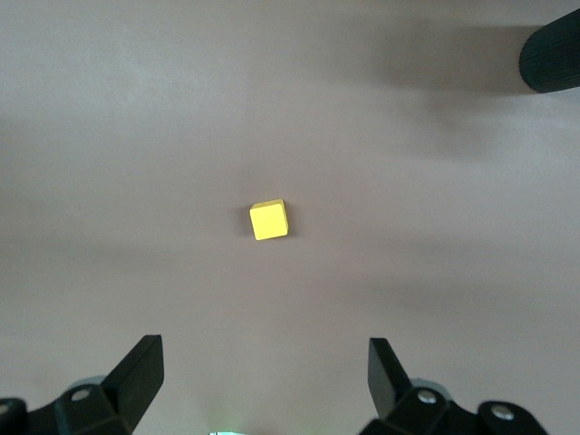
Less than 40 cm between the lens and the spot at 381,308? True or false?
False
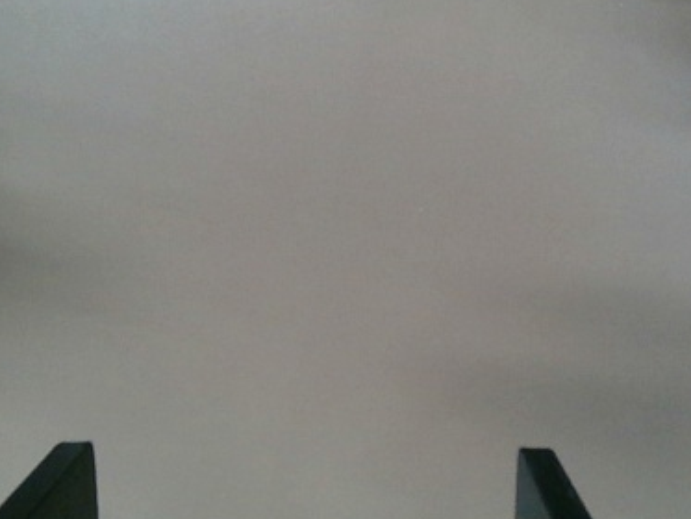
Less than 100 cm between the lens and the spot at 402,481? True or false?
True
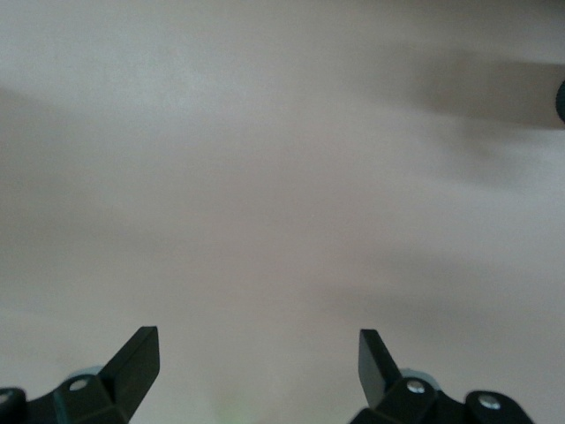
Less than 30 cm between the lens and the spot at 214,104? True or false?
False
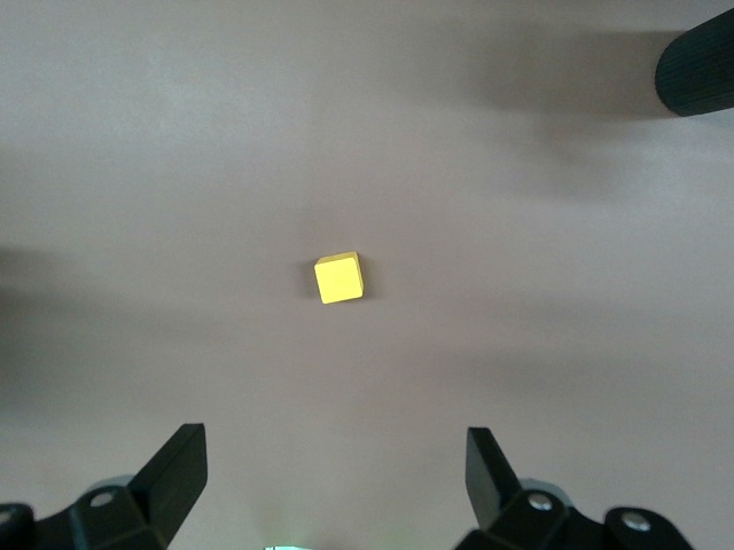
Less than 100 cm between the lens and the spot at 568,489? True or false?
True
